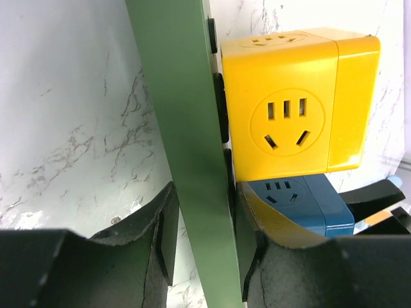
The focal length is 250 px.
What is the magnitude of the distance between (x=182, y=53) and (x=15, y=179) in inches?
3.67

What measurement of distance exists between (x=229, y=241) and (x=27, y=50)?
5.38 inches

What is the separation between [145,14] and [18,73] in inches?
2.29

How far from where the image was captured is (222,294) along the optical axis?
179 millimetres

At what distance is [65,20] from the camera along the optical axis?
0.107 metres

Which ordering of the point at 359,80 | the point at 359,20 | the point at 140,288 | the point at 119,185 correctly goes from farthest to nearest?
the point at 359,20 > the point at 119,185 > the point at 359,80 > the point at 140,288

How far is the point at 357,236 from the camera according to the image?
0.108 ft

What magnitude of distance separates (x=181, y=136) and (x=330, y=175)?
0.339 meters

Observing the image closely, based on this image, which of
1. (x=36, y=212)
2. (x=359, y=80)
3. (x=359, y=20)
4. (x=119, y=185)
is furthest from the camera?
(x=359, y=20)

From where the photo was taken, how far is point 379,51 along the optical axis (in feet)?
0.266

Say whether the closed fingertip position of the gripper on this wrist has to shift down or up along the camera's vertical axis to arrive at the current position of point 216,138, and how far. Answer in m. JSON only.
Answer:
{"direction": "up", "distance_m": 0.026}

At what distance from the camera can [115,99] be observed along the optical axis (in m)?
0.132

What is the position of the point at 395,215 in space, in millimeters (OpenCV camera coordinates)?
(151, 49, 201)

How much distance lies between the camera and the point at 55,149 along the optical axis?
120 mm

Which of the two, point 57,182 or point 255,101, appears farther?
point 57,182

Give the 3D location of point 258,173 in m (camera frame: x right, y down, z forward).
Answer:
(0.022, 0.008, 0.114)

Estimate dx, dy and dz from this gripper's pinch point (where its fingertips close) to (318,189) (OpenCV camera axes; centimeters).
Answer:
(7.0, 0.3, 0.8)

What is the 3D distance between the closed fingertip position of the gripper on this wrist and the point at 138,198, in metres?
0.046

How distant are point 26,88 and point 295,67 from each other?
0.109m

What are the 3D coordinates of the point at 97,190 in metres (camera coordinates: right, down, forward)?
(-0.063, 0.020, 0.140)

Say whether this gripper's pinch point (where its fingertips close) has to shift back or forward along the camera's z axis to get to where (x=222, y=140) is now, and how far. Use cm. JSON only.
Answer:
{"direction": "back", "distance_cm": 3.1}

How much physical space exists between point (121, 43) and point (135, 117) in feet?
0.128

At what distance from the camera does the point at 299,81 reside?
3.49 inches

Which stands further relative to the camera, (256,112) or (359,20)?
(359,20)

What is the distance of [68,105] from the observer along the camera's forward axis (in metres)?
0.118

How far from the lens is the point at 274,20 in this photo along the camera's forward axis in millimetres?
195

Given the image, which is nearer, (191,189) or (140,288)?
(140,288)
